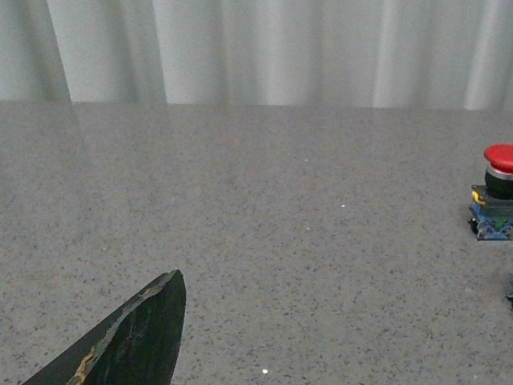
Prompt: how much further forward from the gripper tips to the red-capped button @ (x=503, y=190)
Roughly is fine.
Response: 0.22 metres

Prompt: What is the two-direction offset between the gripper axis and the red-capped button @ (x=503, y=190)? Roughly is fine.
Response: Right by 0.14 metres, down by 0.11 metres

